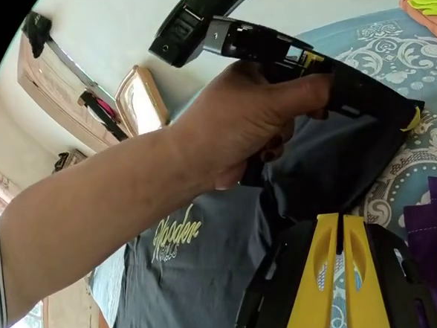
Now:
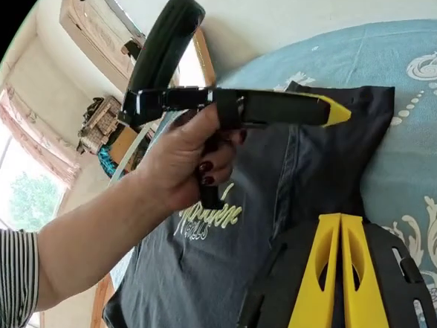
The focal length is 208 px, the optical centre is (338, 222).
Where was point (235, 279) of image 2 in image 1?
[202, 281]
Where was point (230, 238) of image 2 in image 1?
[195, 250]
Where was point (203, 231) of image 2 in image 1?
[173, 251]
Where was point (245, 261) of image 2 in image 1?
[208, 264]
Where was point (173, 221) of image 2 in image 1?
[149, 250]
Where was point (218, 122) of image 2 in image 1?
moved
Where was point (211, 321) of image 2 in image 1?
[189, 324]
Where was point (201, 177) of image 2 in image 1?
moved
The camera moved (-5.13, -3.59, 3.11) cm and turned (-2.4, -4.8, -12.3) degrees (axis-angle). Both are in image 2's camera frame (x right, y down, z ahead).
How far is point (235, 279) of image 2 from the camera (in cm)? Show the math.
Same point in image 1: (202, 281)
Lens distortion: too large to triangulate
Depth ≈ 22.4 cm
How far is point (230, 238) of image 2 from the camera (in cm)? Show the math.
Same point in image 1: (195, 250)
Lens distortion: too large to triangulate
Depth ≈ 25.6 cm
